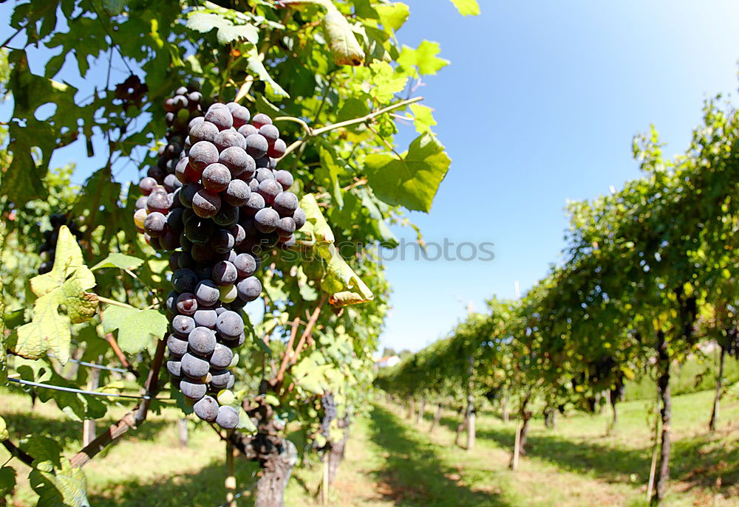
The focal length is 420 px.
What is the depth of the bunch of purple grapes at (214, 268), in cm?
29.5
